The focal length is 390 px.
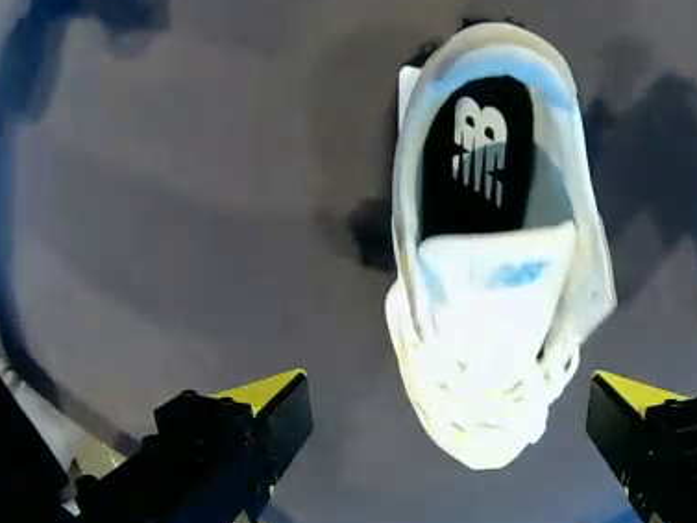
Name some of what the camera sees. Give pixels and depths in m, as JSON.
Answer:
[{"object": "dark insole", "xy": [477, 150], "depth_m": 0.192}]

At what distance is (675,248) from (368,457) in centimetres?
32.1

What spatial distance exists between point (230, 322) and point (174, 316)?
59 millimetres

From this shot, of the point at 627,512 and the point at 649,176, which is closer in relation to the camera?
the point at 649,176

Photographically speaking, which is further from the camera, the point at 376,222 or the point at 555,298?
the point at 376,222

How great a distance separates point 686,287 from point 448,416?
223 millimetres

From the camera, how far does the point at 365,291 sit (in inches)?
10.81

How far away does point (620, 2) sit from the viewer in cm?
17.3

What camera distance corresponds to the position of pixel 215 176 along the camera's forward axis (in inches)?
10.60

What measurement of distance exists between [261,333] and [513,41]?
0.27 meters

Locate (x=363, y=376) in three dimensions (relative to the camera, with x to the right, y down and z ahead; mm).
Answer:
(9, 90, 299)

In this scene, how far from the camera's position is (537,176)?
18.0cm

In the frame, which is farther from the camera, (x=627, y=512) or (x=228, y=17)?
(x=627, y=512)

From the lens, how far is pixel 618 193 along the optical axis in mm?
217

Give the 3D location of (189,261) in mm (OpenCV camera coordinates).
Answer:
(-130, 2, 297)

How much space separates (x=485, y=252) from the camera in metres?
0.14

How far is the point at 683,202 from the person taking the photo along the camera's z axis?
0.21 metres

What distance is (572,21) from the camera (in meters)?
0.19
